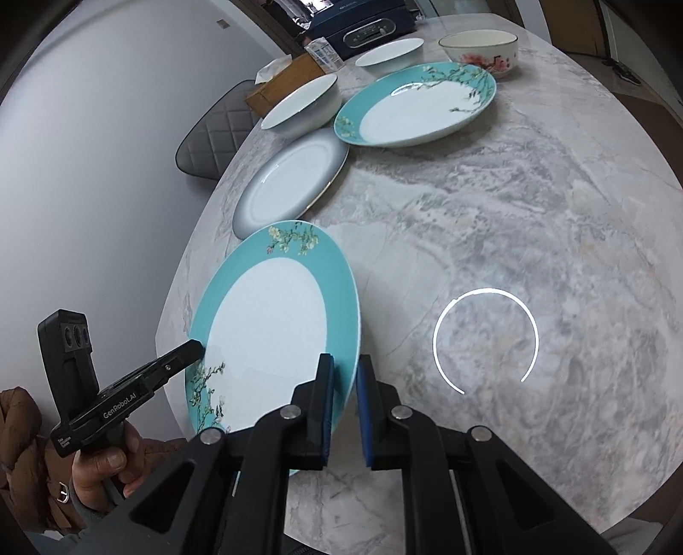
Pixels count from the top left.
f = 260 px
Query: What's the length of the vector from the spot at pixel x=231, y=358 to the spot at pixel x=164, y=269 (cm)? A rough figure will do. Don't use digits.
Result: Eighty-seven centimetres
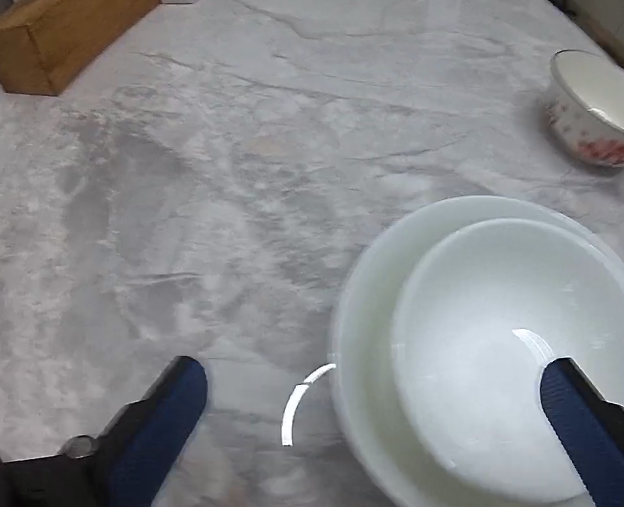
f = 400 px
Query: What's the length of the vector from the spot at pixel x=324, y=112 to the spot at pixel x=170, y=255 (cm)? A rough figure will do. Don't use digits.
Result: Sixteen centimetres
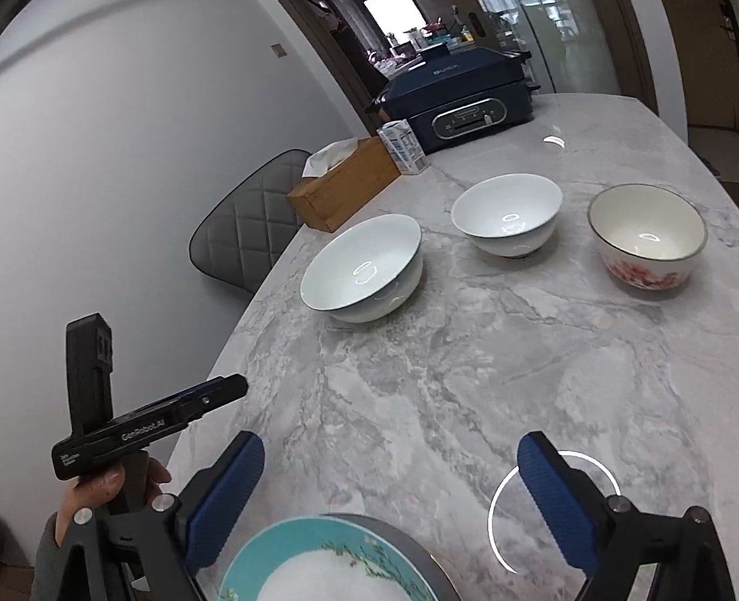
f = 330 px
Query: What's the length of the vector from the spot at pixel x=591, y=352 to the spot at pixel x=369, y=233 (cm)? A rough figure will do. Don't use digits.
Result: Thirty centimetres
